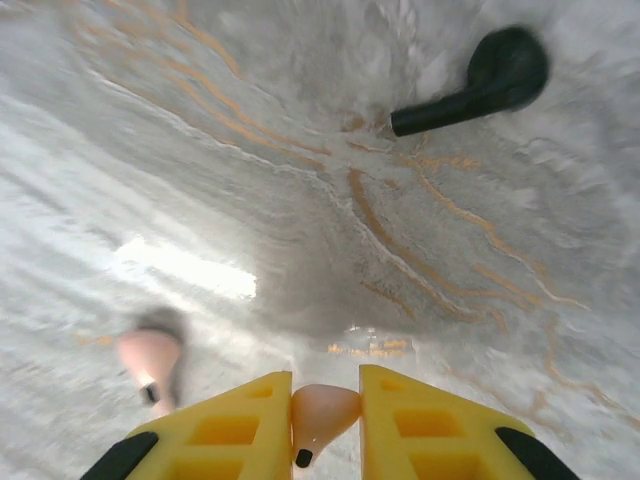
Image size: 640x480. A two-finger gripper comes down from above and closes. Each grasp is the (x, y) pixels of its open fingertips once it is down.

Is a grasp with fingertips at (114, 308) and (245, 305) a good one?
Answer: No

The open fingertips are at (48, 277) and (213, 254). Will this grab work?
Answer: No

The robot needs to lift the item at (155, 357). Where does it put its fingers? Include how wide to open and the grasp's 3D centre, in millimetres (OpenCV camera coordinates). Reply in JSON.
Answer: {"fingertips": [[106, 374], [219, 360]], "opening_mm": 35, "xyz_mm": [-46, 37, 112]}

